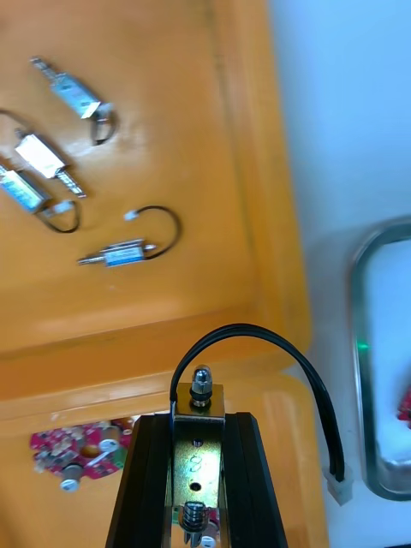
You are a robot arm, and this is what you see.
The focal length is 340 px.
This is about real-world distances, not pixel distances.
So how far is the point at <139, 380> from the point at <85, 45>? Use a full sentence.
Measured point to point, the point at <139, 380> and the point at <85, 45> are 22.1 centimeters apart.
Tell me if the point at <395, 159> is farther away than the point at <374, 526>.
No.
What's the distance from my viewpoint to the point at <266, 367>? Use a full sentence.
Along the camera's viewing axis, the point at <266, 367> is 21.4 centimeters out.
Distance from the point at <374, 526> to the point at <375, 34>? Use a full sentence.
A string stretched from the point at <375, 34> to the point at <374, 526> would measure 44.9 centimeters.
